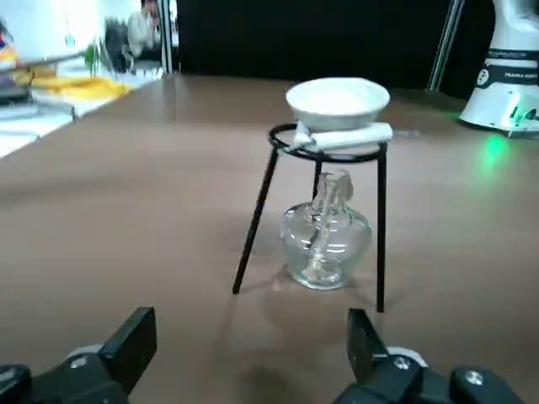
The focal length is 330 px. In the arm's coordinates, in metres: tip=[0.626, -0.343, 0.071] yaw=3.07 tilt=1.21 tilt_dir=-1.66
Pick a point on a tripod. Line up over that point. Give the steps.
Tripod: pixel (381, 227)
Where the gripper would land: (252, 400)
Error right in the image ~ 0.092 m
Error up in the image ~ 0.100 m
Image right, in the arm's axes = (cos(yaw), sin(yaw)) = (cos(3.07), sin(3.07)) = (-0.997, 0.072)
Image up, in the arm's axes = (-sin(yaw), cos(yaw)) = (-0.072, -0.997)
Move = error right * image right + error up * image up = 0.092 * (-0.997, 0.072) + 0.100 * (-0.072, -0.997) = (-0.099, -0.093) m
Target = tip + move = (0.626, -0.343) + (-0.099, -0.093) = (0.527, -0.436) m
Length of the move = sqrt((-0.099)**2 + (-0.093)**2) = 0.136 m
Lined up before the move (within 0.02 m)? 0.136 >= 0.02, so no
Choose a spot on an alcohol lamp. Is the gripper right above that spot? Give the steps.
Alcohol lamp: pixel (325, 244)
Where the gripper would land: (252, 400)
Error right in the image ~ 0.051 m
Error up in the image ~ 0.102 m
Image right, in the arm's axes = (cos(yaw), sin(yaw)) = (cos(3.07), sin(3.07)) = (-0.997, 0.072)
Image up, in the arm's axes = (-sin(yaw), cos(yaw)) = (-0.072, -0.997)
Move = error right * image right + error up * image up = 0.051 * (-0.997, 0.072) + 0.102 * (-0.072, -0.997) = (-0.058, -0.098) m
Target = tip + move = (0.626, -0.343) + (-0.058, -0.098) = (0.568, -0.441) m
Length of the move = sqrt((-0.058)**2 + (-0.098)**2) = 0.114 m
Lined up (within 0.02 m)? 0.114 >= 0.02, so no
